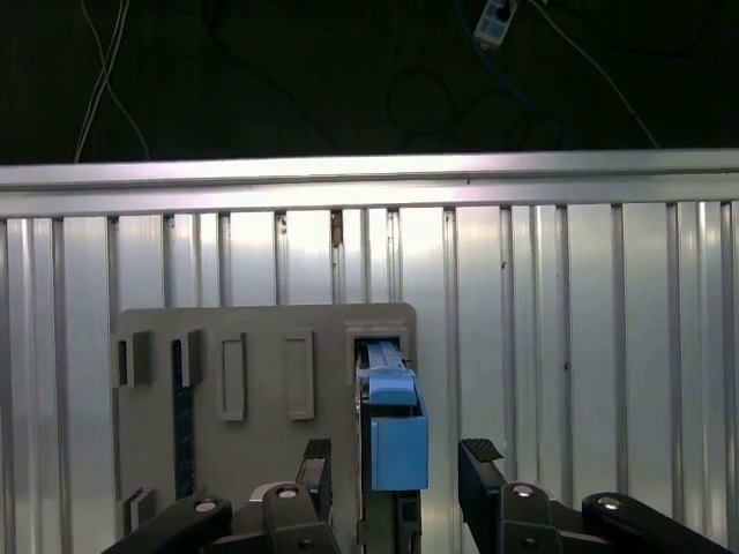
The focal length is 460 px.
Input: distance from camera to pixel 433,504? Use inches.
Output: 12.8
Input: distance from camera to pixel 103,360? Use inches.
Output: 12.8
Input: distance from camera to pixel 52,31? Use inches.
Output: 45.9
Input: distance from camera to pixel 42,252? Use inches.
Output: 12.8
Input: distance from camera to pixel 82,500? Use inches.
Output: 12.8
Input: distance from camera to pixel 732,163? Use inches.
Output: 12.7
